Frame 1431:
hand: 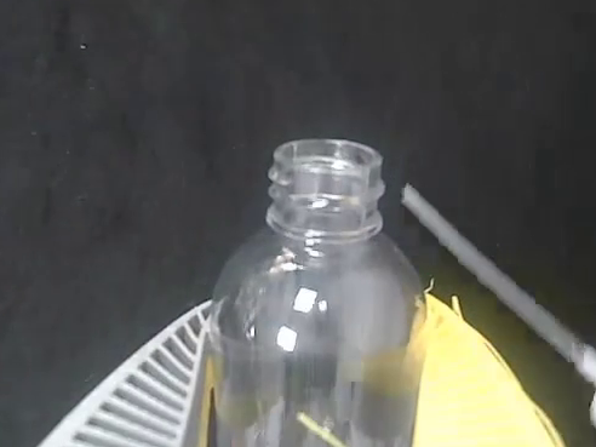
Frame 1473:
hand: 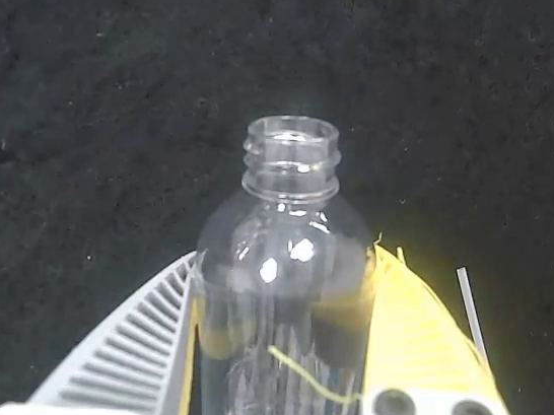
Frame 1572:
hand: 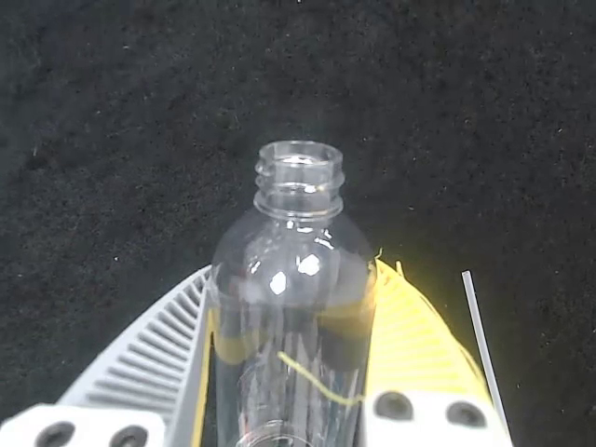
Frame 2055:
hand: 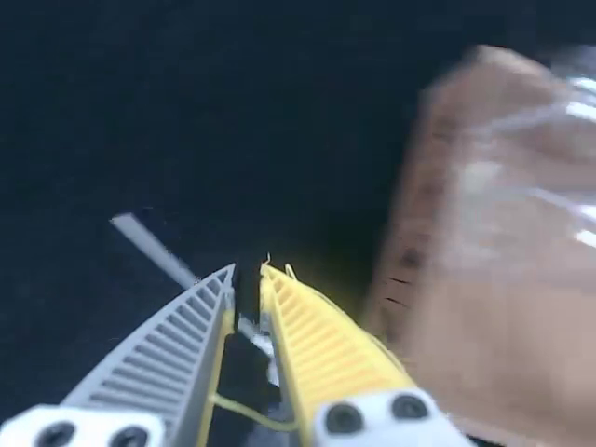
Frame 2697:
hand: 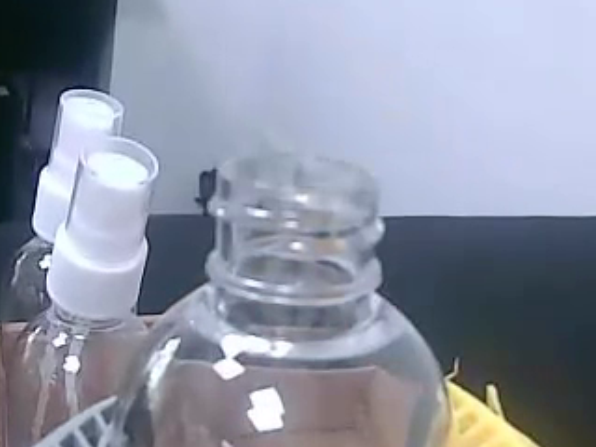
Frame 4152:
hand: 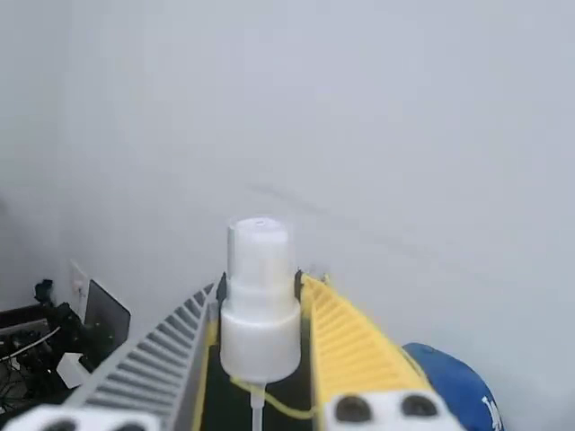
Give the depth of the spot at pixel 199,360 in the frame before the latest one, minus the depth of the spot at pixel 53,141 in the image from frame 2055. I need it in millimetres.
-94 mm
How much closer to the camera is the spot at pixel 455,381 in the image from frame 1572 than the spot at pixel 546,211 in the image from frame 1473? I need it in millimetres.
108 mm
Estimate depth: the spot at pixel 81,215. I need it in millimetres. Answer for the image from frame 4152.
1599 mm
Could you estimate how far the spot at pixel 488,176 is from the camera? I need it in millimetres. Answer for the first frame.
197 mm
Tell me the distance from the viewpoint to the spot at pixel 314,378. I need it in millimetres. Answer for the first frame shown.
100 mm
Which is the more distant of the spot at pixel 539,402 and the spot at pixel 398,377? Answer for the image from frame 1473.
The spot at pixel 539,402
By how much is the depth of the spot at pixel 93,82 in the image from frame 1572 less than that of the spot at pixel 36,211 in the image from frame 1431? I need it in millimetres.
47 mm
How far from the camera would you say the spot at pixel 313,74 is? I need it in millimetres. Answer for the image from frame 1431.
204 mm
